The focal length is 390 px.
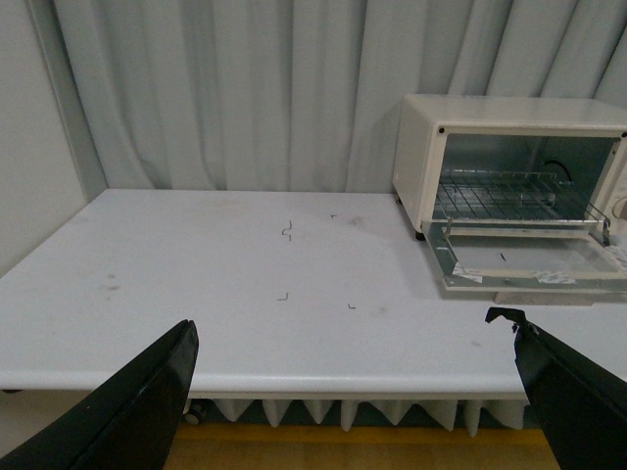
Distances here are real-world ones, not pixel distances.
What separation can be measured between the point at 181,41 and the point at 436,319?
0.582 meters

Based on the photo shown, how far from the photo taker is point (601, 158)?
57.9 centimetres

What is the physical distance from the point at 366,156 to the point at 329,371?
1.507 ft

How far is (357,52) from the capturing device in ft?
2.144

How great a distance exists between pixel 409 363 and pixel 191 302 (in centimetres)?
27.2

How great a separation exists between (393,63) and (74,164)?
0.585 m

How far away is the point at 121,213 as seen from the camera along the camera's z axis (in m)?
0.687

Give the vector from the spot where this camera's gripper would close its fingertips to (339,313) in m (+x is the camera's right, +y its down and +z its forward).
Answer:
(0.023, 0.068, 0.378)

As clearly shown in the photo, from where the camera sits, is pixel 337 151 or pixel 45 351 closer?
pixel 45 351

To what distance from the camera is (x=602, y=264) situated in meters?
0.524

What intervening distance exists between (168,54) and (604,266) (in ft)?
2.405

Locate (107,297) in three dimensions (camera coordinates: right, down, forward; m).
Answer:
(-0.264, 0.072, 0.498)

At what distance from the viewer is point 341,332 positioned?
1.483 ft

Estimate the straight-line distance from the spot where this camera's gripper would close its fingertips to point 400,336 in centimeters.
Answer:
37.0

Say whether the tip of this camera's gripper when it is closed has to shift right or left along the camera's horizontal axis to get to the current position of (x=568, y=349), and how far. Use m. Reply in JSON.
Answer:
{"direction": "right", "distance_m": 0.048}

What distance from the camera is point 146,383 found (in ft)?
0.249

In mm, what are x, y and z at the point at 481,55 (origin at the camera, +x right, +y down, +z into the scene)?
(287, -316, 660)

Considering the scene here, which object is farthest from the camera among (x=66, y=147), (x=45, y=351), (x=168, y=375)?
(x=66, y=147)

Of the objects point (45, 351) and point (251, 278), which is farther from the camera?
point (251, 278)

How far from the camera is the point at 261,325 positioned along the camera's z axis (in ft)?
1.503

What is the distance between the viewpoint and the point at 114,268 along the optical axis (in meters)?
0.548

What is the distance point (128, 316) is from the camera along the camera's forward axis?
470mm

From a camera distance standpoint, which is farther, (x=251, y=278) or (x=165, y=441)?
(x=251, y=278)

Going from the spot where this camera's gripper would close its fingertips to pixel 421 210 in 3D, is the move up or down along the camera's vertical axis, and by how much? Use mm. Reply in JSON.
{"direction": "up", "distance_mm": 67}

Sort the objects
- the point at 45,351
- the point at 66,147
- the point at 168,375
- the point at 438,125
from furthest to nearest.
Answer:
1. the point at 66,147
2. the point at 438,125
3. the point at 45,351
4. the point at 168,375

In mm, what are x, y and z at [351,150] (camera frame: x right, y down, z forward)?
(72, -170, 736)

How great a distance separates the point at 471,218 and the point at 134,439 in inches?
22.52
